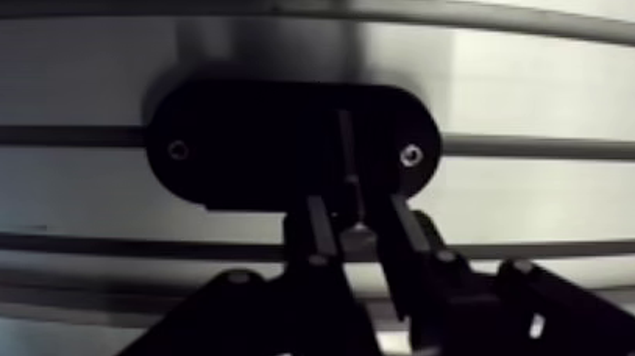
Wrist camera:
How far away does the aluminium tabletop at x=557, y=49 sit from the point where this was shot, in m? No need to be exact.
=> Maybe 0.21 meters.
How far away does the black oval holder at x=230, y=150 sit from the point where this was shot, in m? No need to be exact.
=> Maybe 0.20 meters.
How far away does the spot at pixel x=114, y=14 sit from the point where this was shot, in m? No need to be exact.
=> Maybe 0.19 meters.
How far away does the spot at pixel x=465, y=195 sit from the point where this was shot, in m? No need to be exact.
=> Maybe 0.23 meters.
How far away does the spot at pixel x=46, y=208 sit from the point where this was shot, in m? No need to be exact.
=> Maybe 0.22 meters.
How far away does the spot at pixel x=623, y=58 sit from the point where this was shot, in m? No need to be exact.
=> Maybe 0.21 meters.
